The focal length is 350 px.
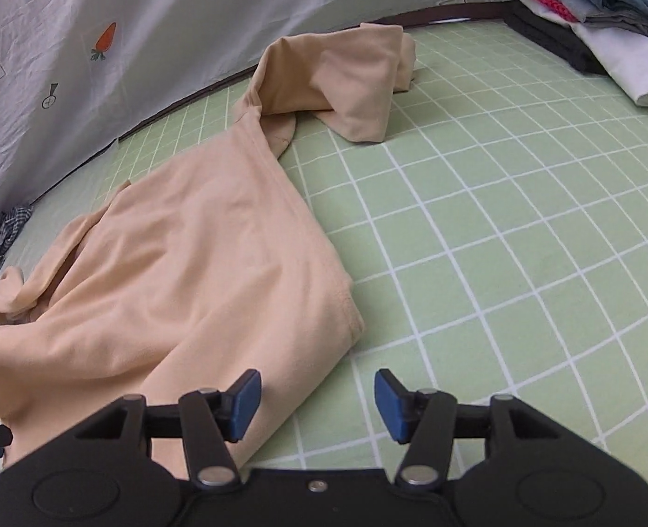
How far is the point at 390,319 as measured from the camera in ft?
0.626

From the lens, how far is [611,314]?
15.0cm

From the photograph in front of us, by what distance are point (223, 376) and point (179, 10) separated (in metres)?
0.527

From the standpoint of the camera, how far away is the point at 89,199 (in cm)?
42.7

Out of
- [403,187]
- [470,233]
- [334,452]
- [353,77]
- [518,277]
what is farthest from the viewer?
[353,77]

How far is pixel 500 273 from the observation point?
0.188m

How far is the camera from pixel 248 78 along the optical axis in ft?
1.659

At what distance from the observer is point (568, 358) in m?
0.146

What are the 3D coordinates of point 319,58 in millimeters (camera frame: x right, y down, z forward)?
(-3, -193, 285)

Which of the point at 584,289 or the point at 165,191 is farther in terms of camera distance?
the point at 165,191

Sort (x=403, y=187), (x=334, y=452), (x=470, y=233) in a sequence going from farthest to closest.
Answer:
1. (x=403, y=187)
2. (x=470, y=233)
3. (x=334, y=452)

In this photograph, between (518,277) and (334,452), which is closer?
(334,452)

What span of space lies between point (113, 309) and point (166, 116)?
43.1 cm

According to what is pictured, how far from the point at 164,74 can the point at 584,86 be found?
0.611 meters

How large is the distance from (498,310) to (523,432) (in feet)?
0.383

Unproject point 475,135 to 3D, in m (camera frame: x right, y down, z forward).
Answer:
(0.134, -0.115, 0.271)

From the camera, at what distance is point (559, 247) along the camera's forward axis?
0.186m

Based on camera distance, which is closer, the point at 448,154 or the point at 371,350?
the point at 371,350

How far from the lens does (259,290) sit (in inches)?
7.21

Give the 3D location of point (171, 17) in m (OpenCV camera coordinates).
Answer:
(-0.229, -0.382, 0.392)

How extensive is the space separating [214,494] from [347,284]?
0.130 metres

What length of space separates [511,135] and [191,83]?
19.16 inches

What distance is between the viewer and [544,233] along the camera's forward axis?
0.638 feet
